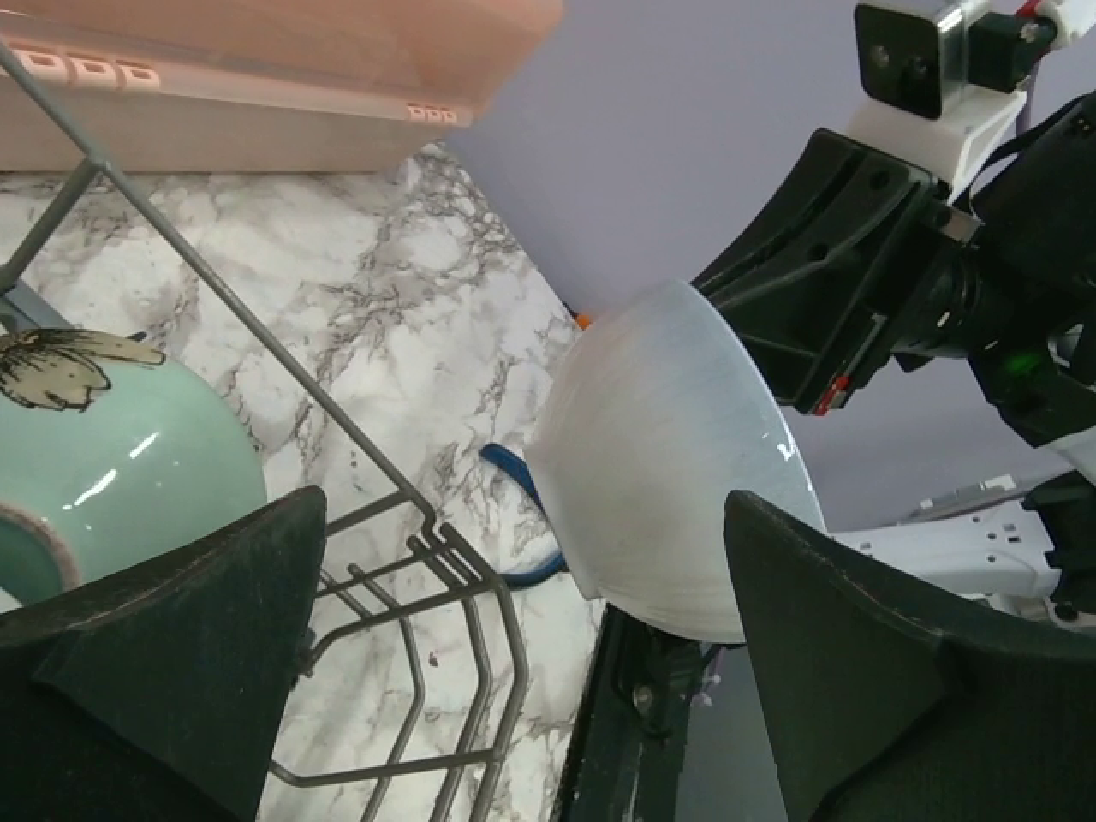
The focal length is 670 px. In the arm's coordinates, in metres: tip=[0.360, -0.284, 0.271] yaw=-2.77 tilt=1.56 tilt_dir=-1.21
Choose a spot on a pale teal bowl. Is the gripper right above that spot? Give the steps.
Pale teal bowl: pixel (127, 463)
Spot straight below the gripper: (86, 718)
Gap right in the image ≈ -0.053 m, after correcting for the viewing angle (in raw pixels, the point is right of the landing spot)
Gap up in the image ≈ 0.037 m
Image right, in the arm's axes = (cos(yaw), sin(yaw)) = (cos(-2.77), sin(-2.77)) = (-0.932, -0.363)
Image up, in the arm's axes = (-sin(yaw), cos(yaw)) = (0.363, -0.932)
Move = gap right × image right + gap up × image up = -0.053 × (-0.932, -0.363) + 0.037 × (0.363, -0.932) = (0.063, -0.015) m
Target = tip + move = (0.360, -0.284) + (0.063, -0.015) = (0.423, -0.299) m
Length of the move = √(0.063² + (-0.015)²) = 0.065 m
Lined up (within 0.02 m)? 0.065 ≥ 0.02, so no
